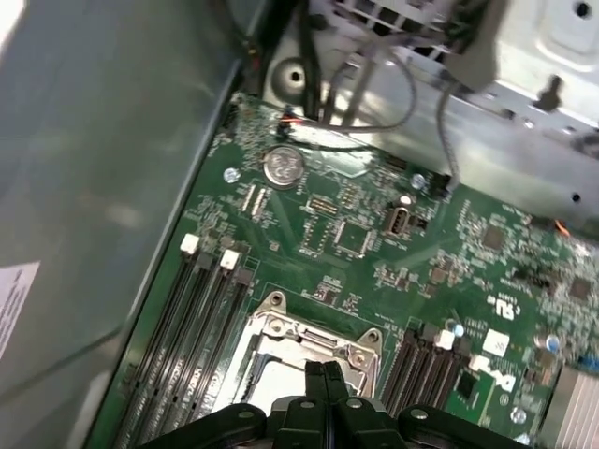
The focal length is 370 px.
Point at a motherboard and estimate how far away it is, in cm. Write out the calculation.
Position in the image: (321, 248)
Opposite edges: (158, 268), (558, 428)
Span in the image = sqrt((558 - 158)^2 + (428 - 268)^2) = 431 px
Actual span: about 23.1 cm
Distance = focal length * actual span / span in the image = 370 * 23.1 / 431 = 19.8 cm
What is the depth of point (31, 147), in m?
0.075
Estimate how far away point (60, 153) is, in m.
0.085
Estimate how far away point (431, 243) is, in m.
0.203
